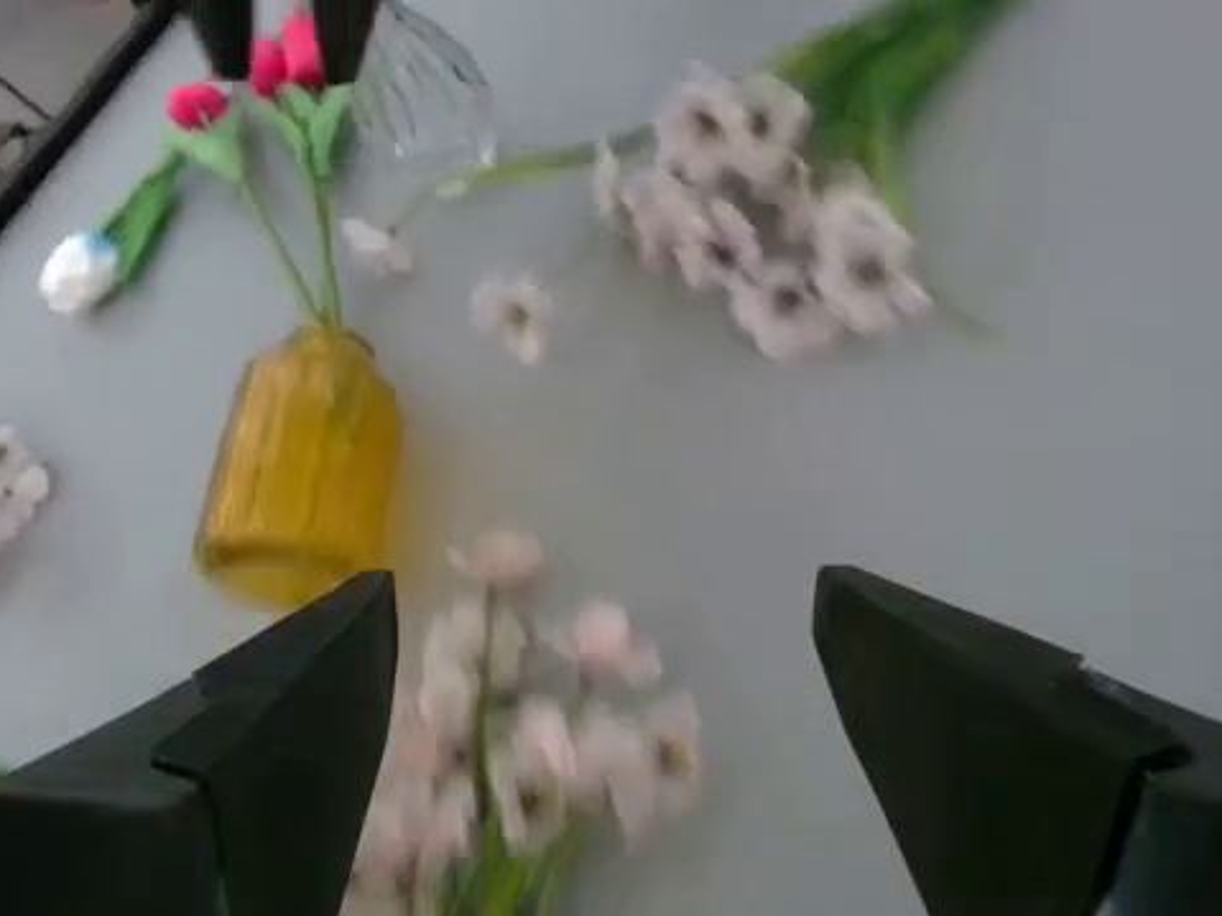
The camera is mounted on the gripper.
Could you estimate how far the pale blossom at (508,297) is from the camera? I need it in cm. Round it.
28 centimetres
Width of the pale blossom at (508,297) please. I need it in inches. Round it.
1 inch
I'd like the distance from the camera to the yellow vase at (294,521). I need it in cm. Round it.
25 centimetres
